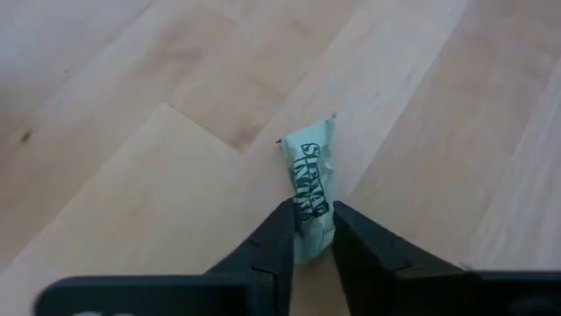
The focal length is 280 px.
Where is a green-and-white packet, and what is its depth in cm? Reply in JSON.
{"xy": [308, 179], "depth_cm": 10.2}
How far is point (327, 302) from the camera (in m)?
0.097
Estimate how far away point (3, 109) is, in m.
0.126
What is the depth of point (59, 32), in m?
0.141
